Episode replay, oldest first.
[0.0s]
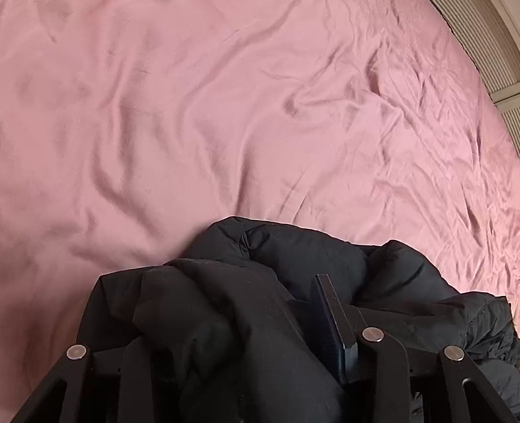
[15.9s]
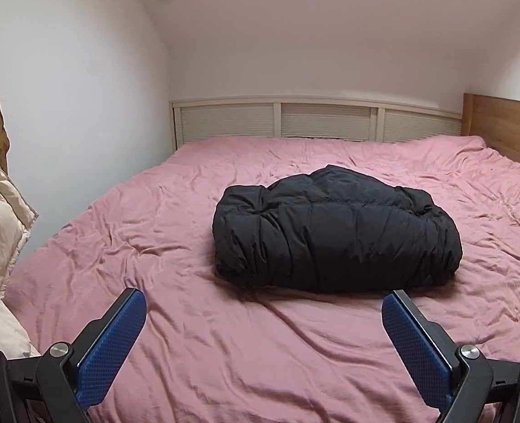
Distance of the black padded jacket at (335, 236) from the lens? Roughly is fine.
46 centimeters

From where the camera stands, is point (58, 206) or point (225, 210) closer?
point (225, 210)

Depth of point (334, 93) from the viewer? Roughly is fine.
171 centimeters

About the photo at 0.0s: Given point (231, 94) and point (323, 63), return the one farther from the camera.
point (323, 63)

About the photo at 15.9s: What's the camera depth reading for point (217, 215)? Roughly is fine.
57 centimeters

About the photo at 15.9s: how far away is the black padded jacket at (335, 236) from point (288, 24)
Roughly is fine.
160 centimeters

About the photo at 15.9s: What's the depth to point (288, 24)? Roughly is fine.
148 centimeters

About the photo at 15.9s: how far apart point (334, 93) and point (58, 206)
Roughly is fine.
172 centimeters

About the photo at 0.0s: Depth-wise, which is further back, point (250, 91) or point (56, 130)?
point (250, 91)

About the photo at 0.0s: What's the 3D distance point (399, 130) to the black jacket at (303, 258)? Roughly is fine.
25 centimeters

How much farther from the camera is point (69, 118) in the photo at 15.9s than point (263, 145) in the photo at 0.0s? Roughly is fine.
72 centimeters

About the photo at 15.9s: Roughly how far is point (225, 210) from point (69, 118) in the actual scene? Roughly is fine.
92 centimeters

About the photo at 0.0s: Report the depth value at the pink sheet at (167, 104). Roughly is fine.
19 centimeters

